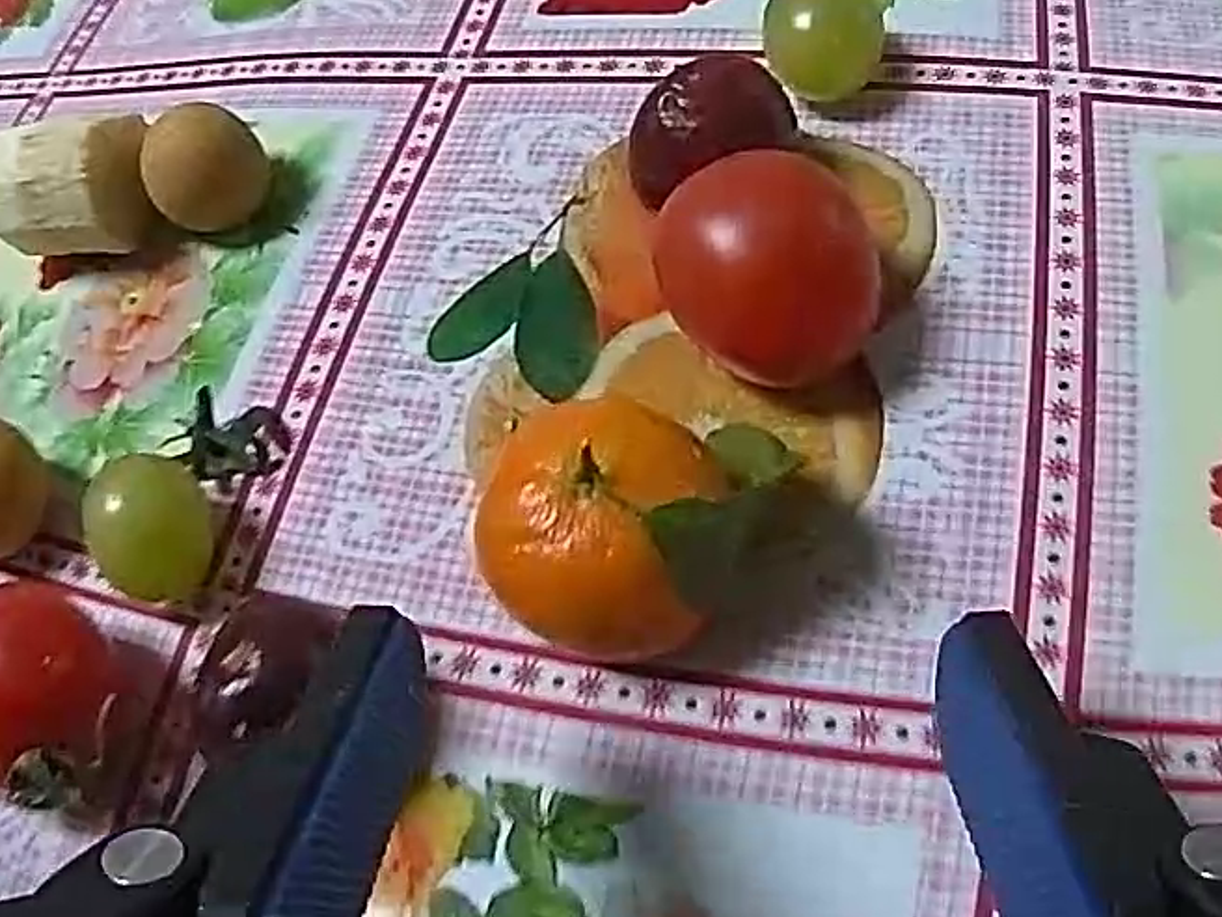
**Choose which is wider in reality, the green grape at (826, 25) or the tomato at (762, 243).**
The tomato

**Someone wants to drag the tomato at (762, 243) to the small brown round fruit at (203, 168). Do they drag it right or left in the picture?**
Left

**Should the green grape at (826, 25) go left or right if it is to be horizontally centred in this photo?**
Left

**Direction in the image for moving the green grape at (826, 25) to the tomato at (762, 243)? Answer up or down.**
Down

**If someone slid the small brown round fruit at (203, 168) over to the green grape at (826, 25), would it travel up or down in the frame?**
Up

